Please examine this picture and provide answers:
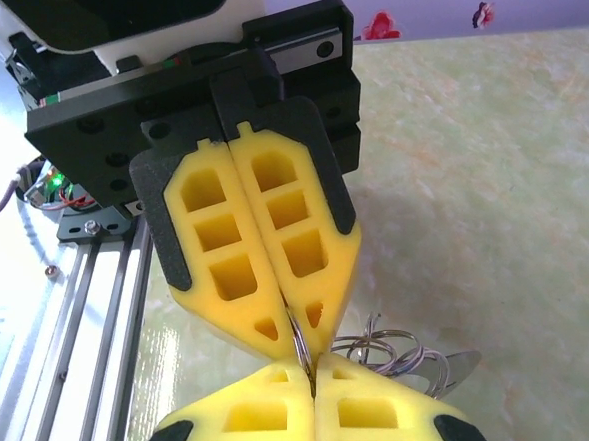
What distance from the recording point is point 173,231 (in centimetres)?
10.0

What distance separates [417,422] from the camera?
61 millimetres

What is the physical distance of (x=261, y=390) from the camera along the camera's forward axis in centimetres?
7.4

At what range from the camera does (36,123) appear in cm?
10.8

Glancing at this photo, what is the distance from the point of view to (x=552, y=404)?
0.264 metres

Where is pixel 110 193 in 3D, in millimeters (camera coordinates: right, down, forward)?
(-64, -9, 137)

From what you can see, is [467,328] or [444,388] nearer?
[444,388]

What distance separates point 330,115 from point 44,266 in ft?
1.065

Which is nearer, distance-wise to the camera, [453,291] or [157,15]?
[157,15]

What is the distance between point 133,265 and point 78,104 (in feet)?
0.870

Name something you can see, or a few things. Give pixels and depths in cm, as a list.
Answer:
- silver key blade (460, 368): 28.1 cm

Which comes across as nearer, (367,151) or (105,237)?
(105,237)

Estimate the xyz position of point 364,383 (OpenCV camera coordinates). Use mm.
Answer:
(14, 32, 75)

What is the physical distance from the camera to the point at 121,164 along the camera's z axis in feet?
0.416

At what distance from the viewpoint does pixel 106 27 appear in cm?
9.1

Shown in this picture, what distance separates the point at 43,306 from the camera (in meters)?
0.329

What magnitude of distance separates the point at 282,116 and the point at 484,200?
336 mm

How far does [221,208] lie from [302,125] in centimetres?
3.1
